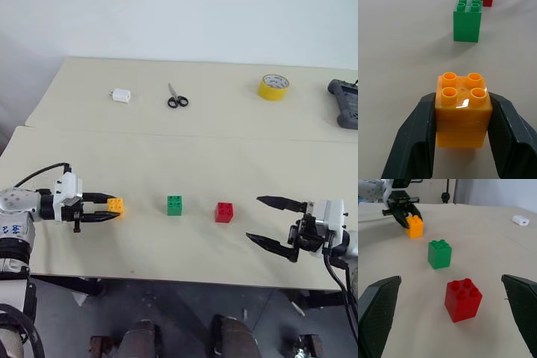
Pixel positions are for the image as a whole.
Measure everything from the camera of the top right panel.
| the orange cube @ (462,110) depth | 0.079 m |
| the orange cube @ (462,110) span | 0.045 m |
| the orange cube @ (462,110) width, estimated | 0.030 m |
